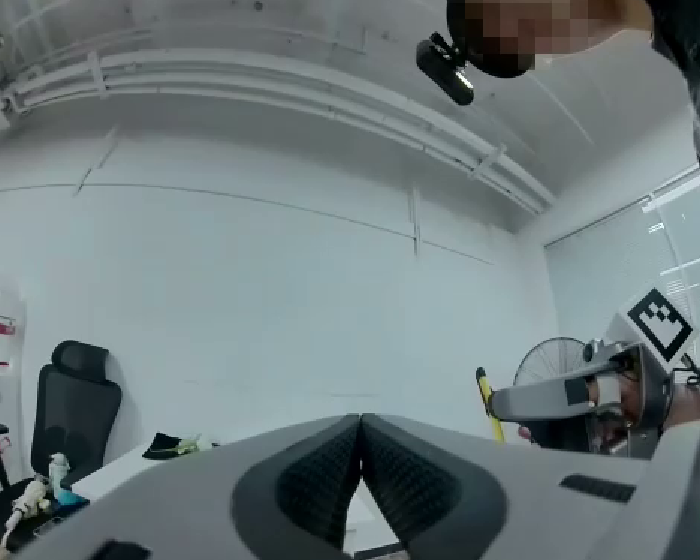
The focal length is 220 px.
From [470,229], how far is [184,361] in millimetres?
2272

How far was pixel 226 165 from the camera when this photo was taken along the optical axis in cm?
137.5

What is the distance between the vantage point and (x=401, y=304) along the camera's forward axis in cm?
138.4

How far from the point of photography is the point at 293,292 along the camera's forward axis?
1.211 metres

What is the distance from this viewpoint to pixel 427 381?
125.2 cm

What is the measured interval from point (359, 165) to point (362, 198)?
346 mm

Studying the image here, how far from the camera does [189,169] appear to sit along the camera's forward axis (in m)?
1.282

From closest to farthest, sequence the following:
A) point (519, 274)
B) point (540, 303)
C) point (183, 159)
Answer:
point (183, 159)
point (540, 303)
point (519, 274)

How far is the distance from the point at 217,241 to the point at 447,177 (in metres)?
2.074

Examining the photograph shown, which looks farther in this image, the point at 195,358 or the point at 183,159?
the point at 183,159

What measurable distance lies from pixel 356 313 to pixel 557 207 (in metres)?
2.175

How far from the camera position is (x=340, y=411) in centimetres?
105.3

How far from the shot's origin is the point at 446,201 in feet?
6.232

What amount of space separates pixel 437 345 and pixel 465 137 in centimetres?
146.4

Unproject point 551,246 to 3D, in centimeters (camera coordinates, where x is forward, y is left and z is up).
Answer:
(169.3, -187.3, 36.6)

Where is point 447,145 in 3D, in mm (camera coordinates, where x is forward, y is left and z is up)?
(1475, -703, 998)

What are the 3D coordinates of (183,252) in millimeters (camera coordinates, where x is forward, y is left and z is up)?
(1102, 921, 172)

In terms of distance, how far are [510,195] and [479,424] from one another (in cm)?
192.4

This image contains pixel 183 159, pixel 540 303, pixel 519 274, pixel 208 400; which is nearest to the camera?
pixel 208 400

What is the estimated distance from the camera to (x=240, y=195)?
1.323 m

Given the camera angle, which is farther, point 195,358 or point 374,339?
point 374,339

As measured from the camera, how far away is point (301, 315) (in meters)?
1.179

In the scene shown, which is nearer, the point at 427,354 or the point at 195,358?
the point at 195,358
